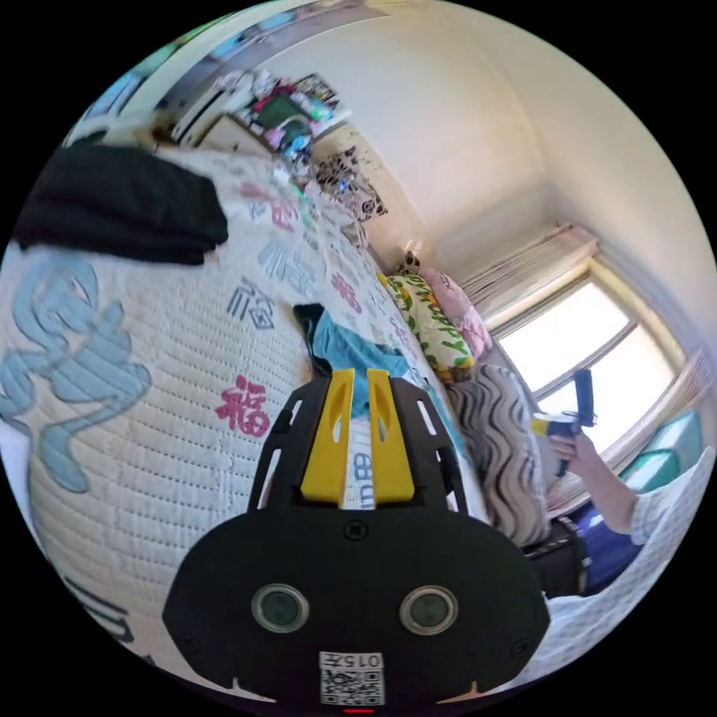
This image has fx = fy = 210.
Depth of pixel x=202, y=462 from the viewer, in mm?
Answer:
Looks like 119 millimeters.
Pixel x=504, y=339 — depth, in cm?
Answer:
That's 168.2 centimeters.
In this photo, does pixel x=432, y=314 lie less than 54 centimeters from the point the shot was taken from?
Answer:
no
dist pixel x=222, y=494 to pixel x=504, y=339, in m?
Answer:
It's about 2.143 meters.
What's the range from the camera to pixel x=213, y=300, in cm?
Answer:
Somewhere near 18.8 centimeters.
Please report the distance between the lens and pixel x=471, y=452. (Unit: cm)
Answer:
That's 100.9 centimeters.
